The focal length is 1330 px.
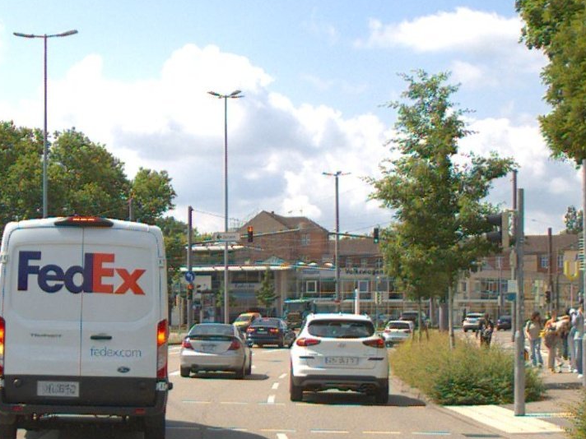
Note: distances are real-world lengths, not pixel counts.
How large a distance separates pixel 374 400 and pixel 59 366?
12928mm

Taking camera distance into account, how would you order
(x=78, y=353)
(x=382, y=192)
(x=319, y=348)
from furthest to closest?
(x=382, y=192) > (x=319, y=348) > (x=78, y=353)

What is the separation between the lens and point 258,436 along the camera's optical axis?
17477 mm

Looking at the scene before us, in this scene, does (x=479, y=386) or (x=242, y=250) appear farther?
(x=242, y=250)

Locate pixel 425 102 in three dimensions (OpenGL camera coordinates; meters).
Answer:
(2.98, 2.53, -31.15)

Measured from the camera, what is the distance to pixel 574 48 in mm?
28241

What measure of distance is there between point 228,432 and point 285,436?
3.09 ft

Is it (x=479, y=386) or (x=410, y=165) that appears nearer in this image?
(x=479, y=386)

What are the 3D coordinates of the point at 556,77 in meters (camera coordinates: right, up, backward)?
(5.41, 2.77, -28.65)

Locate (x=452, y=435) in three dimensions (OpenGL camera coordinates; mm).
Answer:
(2150, -2807, -18296)

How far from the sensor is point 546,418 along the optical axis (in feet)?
67.5

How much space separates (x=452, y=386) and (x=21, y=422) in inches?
467

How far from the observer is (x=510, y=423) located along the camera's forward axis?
20.2 m

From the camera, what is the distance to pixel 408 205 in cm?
3000

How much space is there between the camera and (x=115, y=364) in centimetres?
1412

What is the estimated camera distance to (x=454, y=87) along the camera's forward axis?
30.9 m

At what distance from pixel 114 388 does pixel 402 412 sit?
371 inches

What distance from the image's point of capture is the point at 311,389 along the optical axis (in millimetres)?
25268

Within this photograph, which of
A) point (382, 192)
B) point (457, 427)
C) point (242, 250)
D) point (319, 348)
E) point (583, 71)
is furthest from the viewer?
point (242, 250)

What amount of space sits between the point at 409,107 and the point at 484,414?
10875 mm

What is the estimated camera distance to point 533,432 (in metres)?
18.7

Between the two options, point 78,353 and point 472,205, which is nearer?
point 78,353

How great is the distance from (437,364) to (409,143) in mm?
6331
